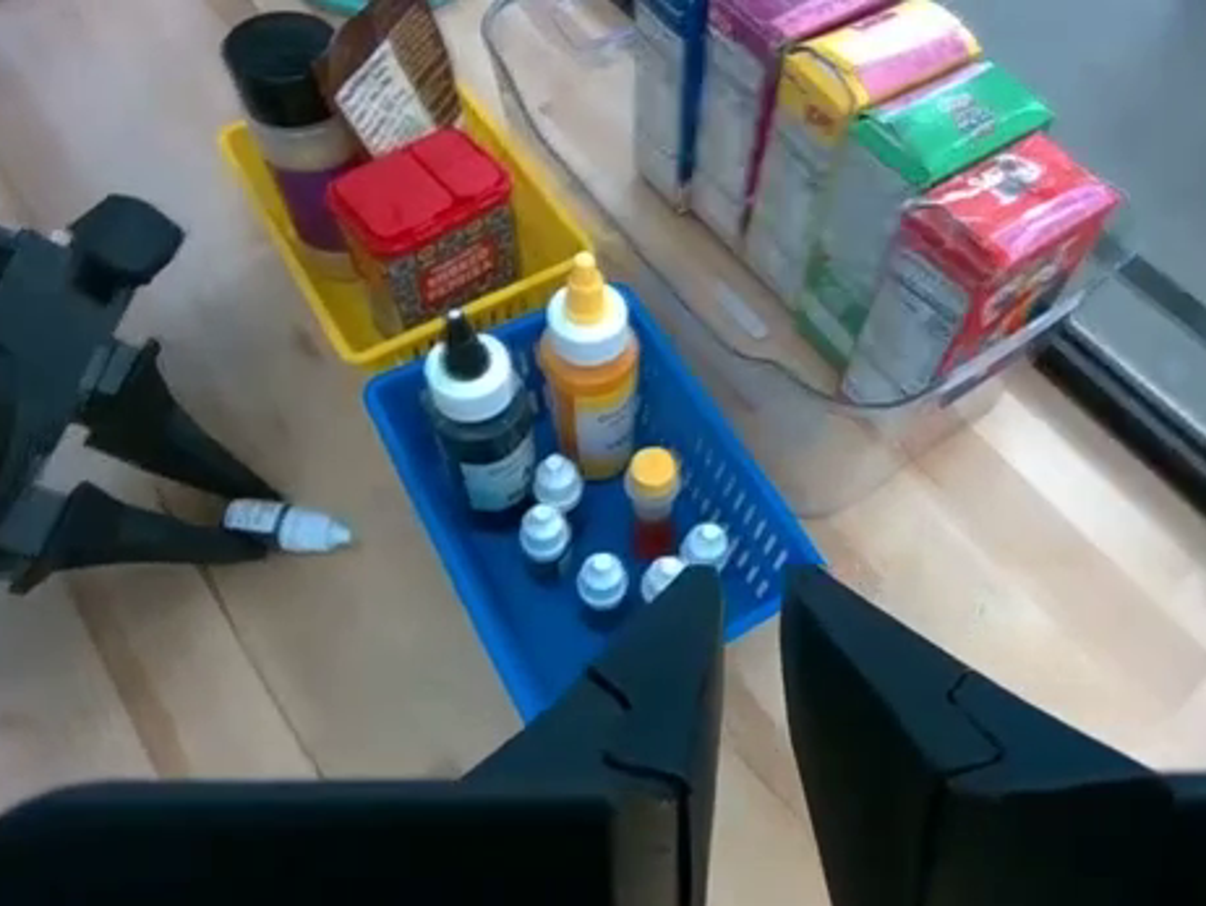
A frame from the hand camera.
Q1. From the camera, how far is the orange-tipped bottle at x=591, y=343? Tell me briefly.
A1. Roughly 28.5 centimetres.

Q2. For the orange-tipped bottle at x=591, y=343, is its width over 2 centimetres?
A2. Yes.

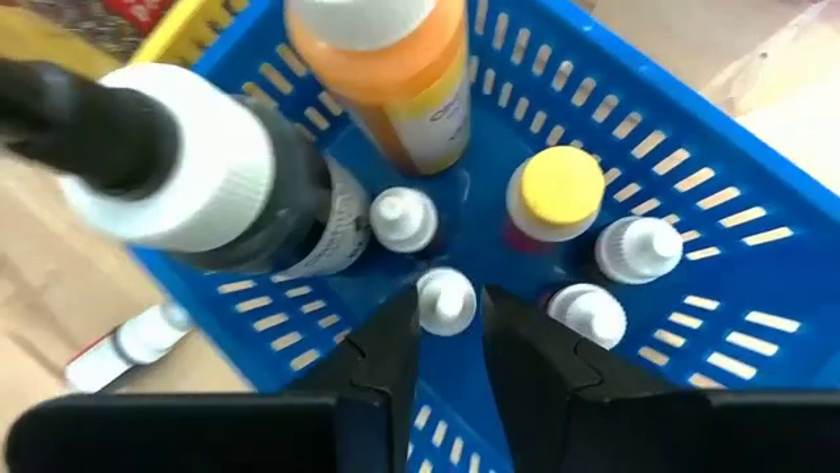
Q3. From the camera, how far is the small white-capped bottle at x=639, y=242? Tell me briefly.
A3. Roughly 9.9 centimetres.

